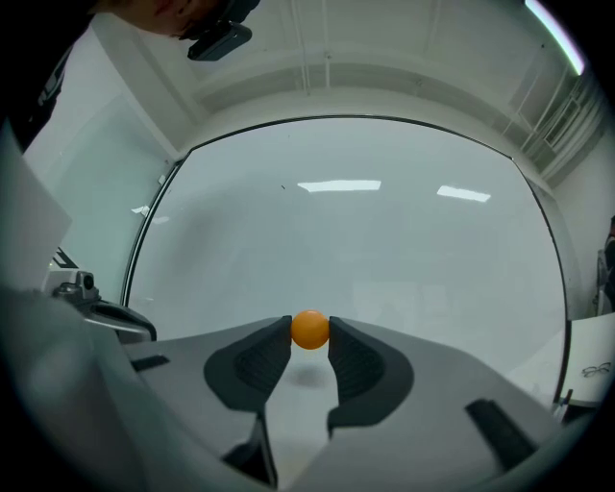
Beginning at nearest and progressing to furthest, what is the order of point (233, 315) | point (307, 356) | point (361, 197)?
point (307, 356)
point (233, 315)
point (361, 197)

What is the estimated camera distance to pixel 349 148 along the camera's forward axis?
0.25 meters

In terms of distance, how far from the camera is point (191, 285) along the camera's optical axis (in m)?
0.19

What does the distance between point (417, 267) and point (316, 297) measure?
0.13 m

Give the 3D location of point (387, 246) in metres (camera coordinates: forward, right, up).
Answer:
(0.170, 0.097, -0.002)

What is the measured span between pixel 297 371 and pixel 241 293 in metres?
0.12

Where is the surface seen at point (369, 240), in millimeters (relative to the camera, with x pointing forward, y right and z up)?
(176, 75, 6)

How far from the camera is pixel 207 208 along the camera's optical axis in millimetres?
246

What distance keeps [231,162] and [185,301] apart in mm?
303

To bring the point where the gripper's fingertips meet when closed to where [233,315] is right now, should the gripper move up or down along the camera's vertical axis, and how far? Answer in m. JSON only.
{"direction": "down", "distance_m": 0.039}

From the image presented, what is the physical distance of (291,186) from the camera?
22.6 centimetres

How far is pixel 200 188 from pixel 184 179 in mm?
122

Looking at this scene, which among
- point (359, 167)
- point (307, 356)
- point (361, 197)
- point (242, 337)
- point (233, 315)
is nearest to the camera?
point (242, 337)

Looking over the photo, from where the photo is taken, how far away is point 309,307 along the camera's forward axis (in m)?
0.16

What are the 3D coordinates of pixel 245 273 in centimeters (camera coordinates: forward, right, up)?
(18.5, -8.8, -3.8)

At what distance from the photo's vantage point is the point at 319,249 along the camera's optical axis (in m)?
0.18

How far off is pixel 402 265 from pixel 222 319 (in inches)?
9.55

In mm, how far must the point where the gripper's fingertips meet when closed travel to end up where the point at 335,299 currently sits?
63

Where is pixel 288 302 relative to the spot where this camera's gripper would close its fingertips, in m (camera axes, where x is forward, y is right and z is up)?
(0.057, -0.018, -0.014)

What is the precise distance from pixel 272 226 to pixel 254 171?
0.465ft

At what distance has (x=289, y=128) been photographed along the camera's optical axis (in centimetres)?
30.6

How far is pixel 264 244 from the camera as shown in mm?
196

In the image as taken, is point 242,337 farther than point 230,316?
No

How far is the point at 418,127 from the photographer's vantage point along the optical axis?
0.26 meters

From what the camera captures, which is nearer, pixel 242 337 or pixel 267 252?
pixel 242 337

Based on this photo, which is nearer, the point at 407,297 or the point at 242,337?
the point at 242,337

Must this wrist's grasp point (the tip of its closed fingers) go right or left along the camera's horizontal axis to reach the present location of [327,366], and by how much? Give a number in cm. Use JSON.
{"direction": "right", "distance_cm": 2.5}
